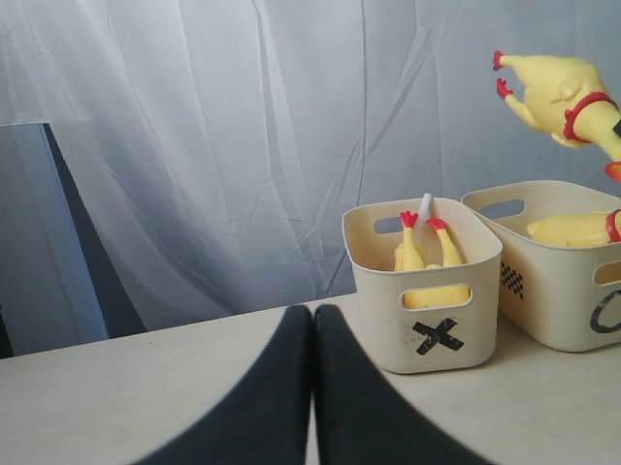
Depth to point (305,90), please. (in m) Return JSON.

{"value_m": 0.812}

depth of point (228,157)
(in m) Return JSON.

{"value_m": 0.852}

How far away does point (294,40) sit from the point where this was shot? (in m) Return JSON.

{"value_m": 0.783}

What distance is point (179,162) from the camera at? (in m) Return JSON.

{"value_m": 0.860}

Estimate the camera's range to point (473,303). (in m) Return JSON.

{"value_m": 0.537}

Depth reading at point (135,388)? (in m) Return JSON.

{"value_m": 0.618}

